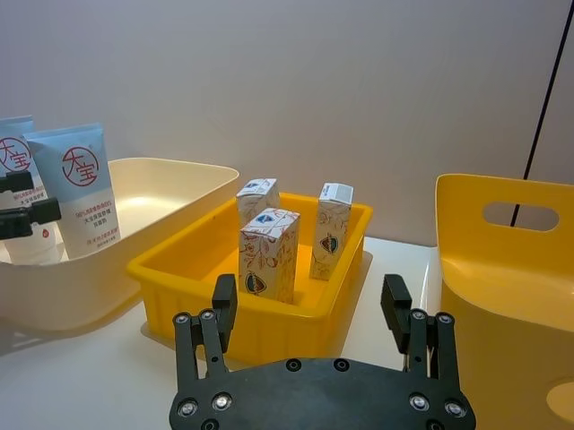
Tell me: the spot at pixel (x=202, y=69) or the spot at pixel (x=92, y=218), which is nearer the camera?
The spot at pixel (x=92, y=218).
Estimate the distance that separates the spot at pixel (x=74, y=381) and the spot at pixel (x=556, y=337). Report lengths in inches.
12.8 inches.
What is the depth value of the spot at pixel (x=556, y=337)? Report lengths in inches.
6.5 inches.
